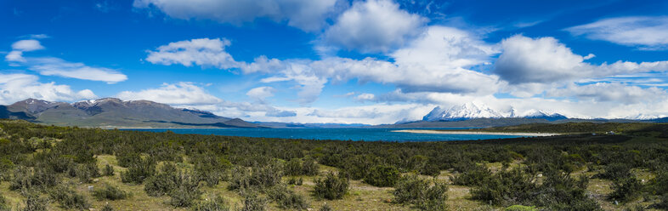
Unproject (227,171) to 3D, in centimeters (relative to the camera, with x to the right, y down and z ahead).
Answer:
(-537, 331, 1536)

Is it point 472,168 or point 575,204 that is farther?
point 472,168

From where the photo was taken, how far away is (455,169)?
61.2ft

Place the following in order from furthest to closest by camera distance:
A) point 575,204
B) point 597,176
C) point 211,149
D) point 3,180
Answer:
point 211,149 → point 597,176 → point 3,180 → point 575,204

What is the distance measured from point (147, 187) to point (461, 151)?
75.6 ft

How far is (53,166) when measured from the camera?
44.3ft

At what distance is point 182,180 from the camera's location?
433 inches

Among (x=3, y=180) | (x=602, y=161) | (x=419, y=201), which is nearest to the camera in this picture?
(x=419, y=201)

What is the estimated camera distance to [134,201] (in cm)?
1000

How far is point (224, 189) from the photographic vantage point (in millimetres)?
12227

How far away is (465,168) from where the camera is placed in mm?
17500

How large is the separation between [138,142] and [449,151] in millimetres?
26296

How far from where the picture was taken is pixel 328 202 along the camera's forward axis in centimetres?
1070

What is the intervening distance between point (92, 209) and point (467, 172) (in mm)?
14839

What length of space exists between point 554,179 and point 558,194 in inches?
82.1

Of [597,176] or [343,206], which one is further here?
[597,176]

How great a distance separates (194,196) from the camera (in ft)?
32.5

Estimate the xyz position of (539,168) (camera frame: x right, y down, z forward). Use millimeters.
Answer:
(11589, 3527, 17234)

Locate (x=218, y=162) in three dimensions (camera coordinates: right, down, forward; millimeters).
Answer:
(-6508, 3194, 17250)

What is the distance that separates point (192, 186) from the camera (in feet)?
36.2

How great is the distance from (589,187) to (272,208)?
1251cm

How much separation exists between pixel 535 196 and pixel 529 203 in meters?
1.06

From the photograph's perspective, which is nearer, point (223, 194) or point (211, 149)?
point (223, 194)
